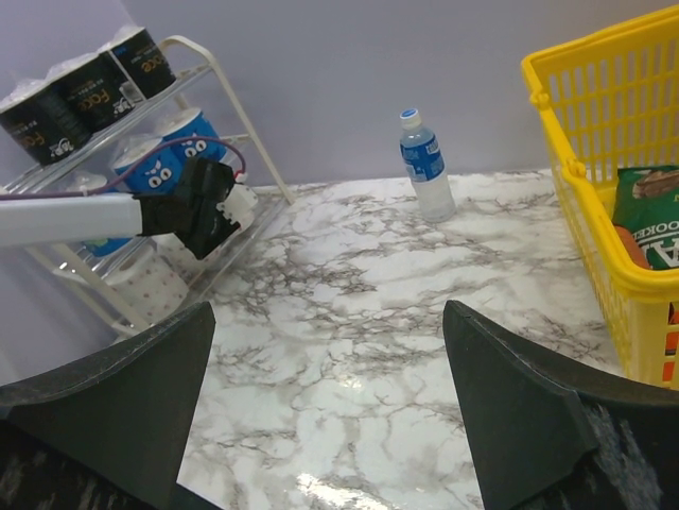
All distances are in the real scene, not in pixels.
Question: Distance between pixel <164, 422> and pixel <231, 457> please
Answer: 52.8 centimetres

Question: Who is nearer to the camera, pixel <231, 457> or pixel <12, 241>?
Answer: Pixel <12, 241>

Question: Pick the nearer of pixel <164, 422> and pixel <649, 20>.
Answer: Pixel <164, 422>

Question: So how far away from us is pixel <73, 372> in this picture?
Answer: 8.6 centimetres

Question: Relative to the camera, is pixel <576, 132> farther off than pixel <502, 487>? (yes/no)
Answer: Yes

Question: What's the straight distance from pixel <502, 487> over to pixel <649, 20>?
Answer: 66.1 centimetres

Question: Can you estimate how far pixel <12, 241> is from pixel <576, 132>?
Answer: 76.2 centimetres

